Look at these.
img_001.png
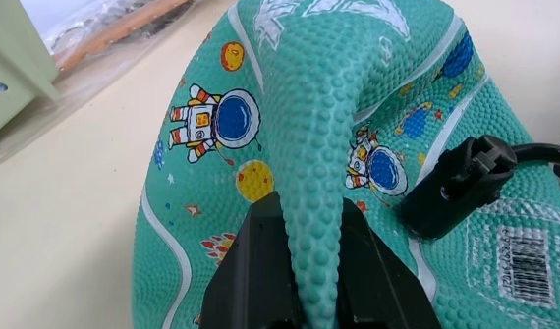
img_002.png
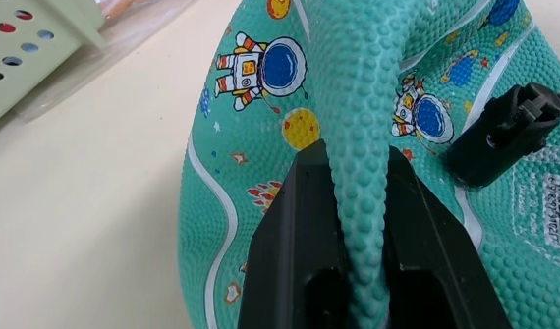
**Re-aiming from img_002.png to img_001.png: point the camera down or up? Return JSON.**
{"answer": "up"}

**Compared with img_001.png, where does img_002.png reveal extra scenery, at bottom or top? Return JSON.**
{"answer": "bottom"}

